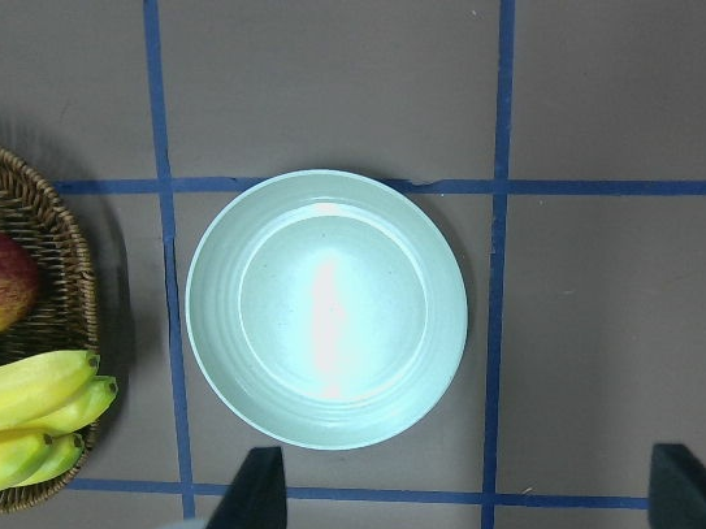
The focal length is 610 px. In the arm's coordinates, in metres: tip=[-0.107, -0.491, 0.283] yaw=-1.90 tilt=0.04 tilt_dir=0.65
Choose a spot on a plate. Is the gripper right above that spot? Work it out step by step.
Plate: pixel (326, 298)
Where the gripper would land: (459, 294)
Offset right in the image ≈ -0.095 m
Offset up in the image ≈ -0.003 m
Image right, in the arm's axes = (cos(yaw), sin(yaw)) = (cos(-1.90), sin(-1.90)) = (-0.323, -0.946)
Image up, in the arm's axes = (-sin(yaw), cos(yaw)) = (0.946, -0.323)
Move = offset right × image right + offset up × image up = -0.095 × (-0.323, -0.946) + (-0.003) × (0.946, -0.323) = (0.028, 0.091) m
Goal = tip + move = (-0.107, -0.491) + (0.028, 0.091) = (-0.079, -0.400) m
Length of the move = √(0.028² + 0.091²) = 0.095 m
Lined up (within 0.02 m)? 0.095 ≥ 0.02, so no
